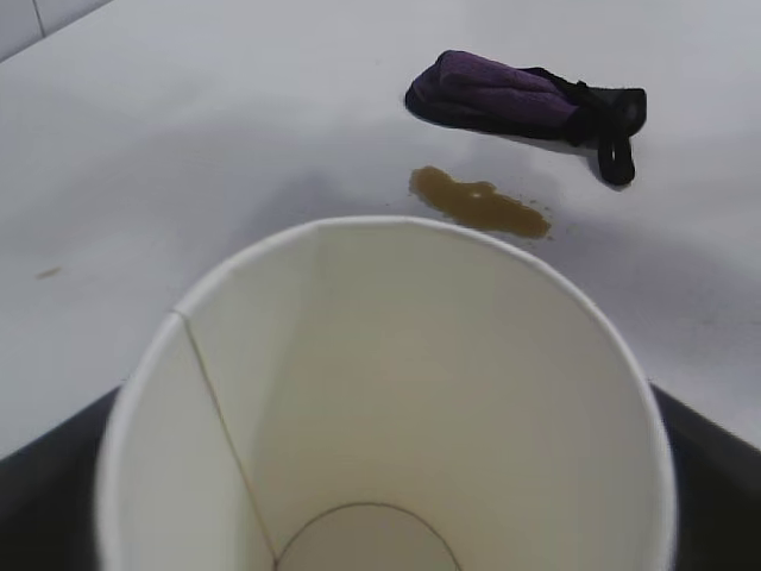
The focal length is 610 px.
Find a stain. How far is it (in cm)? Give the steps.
Location: (473, 205)
Opposite edges: (411, 185), (549, 224)
Span in the image = √((549 - 411)² + (224 - 185)²) = 143 px
Physical span ≈ 7.5 cm
Depth = focal length · physical span / span in the image = 610 · 7.5 / 143 = 32.0 cm
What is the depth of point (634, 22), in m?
0.486
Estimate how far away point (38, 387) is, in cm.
23.3
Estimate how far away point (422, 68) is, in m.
0.418
